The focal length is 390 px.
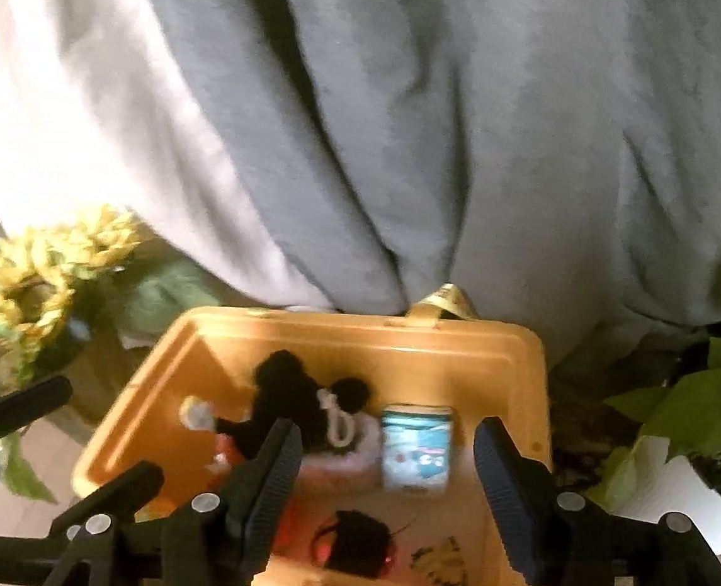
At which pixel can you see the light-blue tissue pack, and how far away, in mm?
(417, 449), 275 mm

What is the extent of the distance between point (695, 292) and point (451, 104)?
0.24 meters

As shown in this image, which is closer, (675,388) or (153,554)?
(153,554)

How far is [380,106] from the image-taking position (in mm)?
216

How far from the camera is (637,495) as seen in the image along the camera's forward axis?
17.1 cm

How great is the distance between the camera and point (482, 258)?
0.23 metres

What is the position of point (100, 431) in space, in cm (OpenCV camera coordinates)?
(-19.3, 9.6, 22.4)

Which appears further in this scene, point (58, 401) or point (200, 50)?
point (200, 50)

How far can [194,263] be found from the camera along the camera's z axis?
13.75 inches

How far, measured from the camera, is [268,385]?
0.25 metres

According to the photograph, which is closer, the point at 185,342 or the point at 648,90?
the point at 648,90

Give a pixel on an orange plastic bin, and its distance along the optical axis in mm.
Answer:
(520, 389), 218 mm

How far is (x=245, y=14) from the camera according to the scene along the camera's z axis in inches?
6.96

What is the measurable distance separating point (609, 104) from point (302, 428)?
27.6cm

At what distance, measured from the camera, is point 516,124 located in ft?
0.53

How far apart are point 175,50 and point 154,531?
279 millimetres

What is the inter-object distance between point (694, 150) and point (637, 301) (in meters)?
0.18

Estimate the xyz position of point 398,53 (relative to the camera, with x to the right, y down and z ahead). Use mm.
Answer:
(20, -142, 197)

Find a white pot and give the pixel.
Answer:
(717, 512)

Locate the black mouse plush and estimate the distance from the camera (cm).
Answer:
(287, 395), 25.4 cm

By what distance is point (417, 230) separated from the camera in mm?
279
